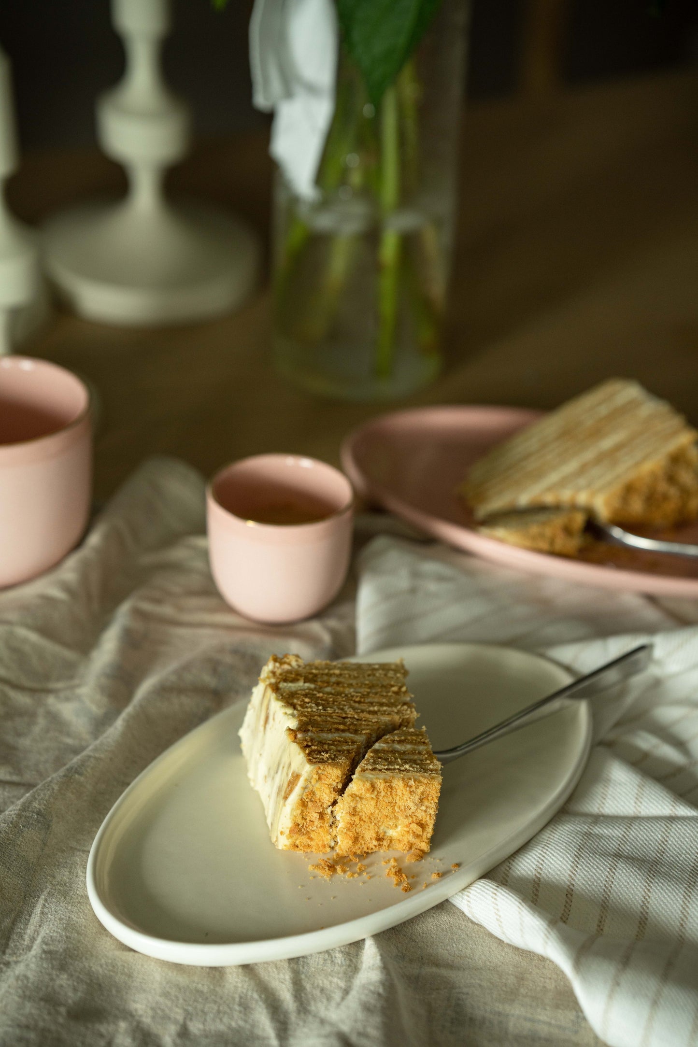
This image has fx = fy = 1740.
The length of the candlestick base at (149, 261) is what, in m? about 0.142m
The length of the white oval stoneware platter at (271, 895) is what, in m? about 0.228m
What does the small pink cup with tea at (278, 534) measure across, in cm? about 8.3cm
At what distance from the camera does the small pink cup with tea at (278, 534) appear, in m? about 0.846m
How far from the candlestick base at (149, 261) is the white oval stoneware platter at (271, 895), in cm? about 56.1cm
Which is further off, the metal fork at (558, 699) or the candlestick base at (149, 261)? the candlestick base
